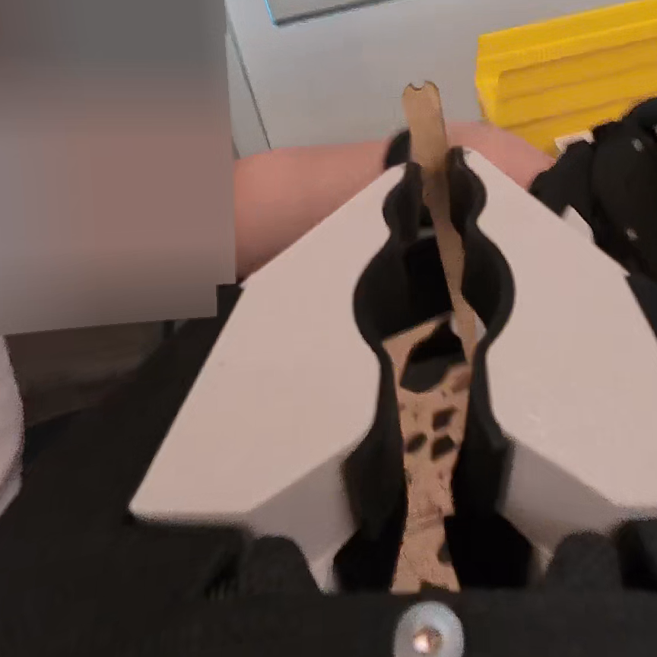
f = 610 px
I need to know: is the wooden strip near x=426, y=125 over 6 centimetres from the camera? Answer yes or no.
yes
From this vantage point, how far off is the spot at x=344, y=345? Round it.
Somewhere near 9 centimetres.
What's the distance between the spot at x=280, y=226 and the wooden strip near x=426, y=125? Round it.
Around 30 centimetres, point to point.
Which of the spot at x=485, y=4 or the spot at x=414, y=648 is the shorter distance from the camera?
Should be the spot at x=414, y=648.
What distance is the spot at x=280, y=226 from the camera at? Round it.
About 42 centimetres from the camera.
Quick one: depth of the spot at x=585, y=460? Round it.
7 centimetres or so.
How far is the spot at x=66, y=469 from where the picture was taken? Round it.
The camera is 8 centimetres from the spot at x=66, y=469.
The spot at x=585, y=460 is how far from the spot at x=344, y=345? Round it.
Just about 3 centimetres.
